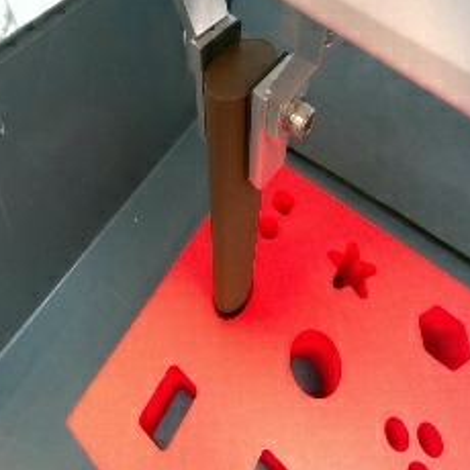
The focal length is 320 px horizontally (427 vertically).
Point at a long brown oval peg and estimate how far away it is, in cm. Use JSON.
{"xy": [231, 78], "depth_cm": 11.6}
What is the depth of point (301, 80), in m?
0.110
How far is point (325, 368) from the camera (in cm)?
24.0
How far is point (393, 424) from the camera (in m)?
0.206
